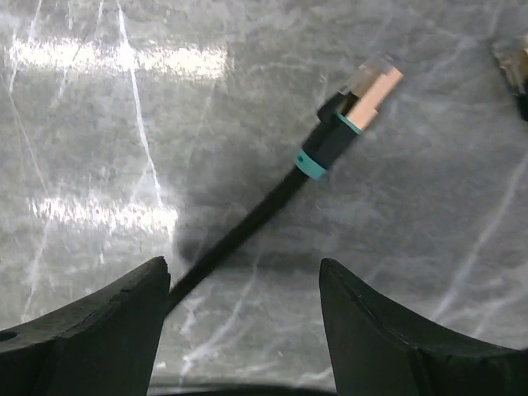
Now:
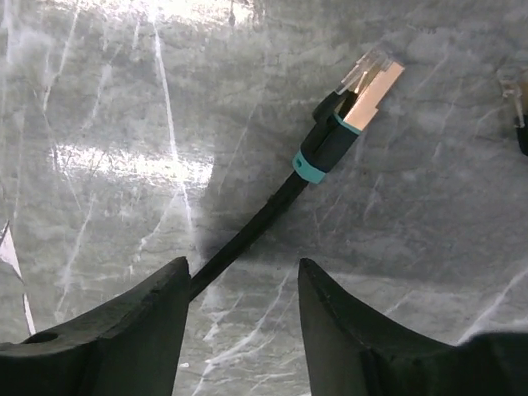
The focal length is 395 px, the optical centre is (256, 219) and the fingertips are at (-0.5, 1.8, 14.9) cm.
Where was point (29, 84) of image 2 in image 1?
out of view
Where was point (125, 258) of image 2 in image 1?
[95, 246]
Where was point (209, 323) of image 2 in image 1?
[185, 313]
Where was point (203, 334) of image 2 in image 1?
[179, 326]
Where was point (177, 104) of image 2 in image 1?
[143, 77]
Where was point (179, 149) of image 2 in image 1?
[146, 124]
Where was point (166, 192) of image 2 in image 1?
[135, 170]
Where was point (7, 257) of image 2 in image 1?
out of view
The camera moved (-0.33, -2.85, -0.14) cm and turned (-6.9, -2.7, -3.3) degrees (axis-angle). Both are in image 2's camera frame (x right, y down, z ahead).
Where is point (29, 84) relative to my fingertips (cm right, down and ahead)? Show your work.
In image 1: out of view, so can't triangulate
Depth by eye ≈ 13.6 cm
Right of the camera = (x - centre x) * depth / focal length = (29 - 256) * 13.6 / 395 = -7.8 cm
Down from the camera = (y - centre y) * depth / focal length = (84 - 219) * 13.6 / 395 = -4.6 cm
Offset = (right, down, depth) - fingertips = (-7.8, -4.6, 13.6) - (-0.5, 1.8, 14.9) = (-7.3, -6.4, -1.3) cm
Between the fingers? no
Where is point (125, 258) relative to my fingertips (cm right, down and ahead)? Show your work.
In image 1: (95, 246)
Lens distortion: small
With the camera's turn undone = (95, 246) rotated by (6.9, 2.7, 3.3) degrees = (116, 190)
Shift in y = 190 - 258 = -68 px
Pixels from centre = 190 - 219 = -29 px
Depth = (focal length * move down - pixels from centre * move ahead) / shift = (395 * (-2.85) - (-29) * (-0.14)) / (-68) = (-1125.75 - 4.06) / (-68) = -1129.81 / (-68) = 16.6 cm
Right of the camera = (x - centre x) * depth / focal length = (125 - 256) * 16.6 / 395 = -5.5 cm
Down from the camera = (y - centre y) * depth / focal length = (258 - 219) * 16.6 / 395 = 1.6 cm
Offset = (right, down, depth) - fingertips = (-5.5, 1.6, 16.6) - (-0.5, 1.8, 14.9) = (-5.0, -0.2, 1.7) cm
Between the fingers? no
